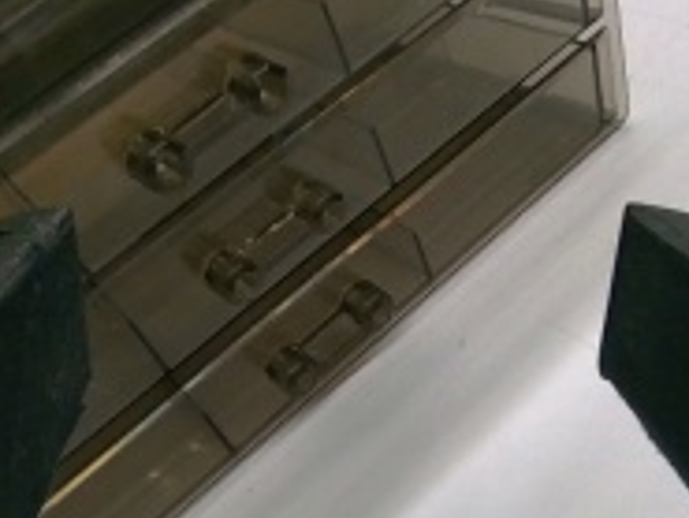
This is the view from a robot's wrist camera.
Query: Find a small metal handle and give the pixel. Answer in JSON.
Result: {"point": [270, 236]}
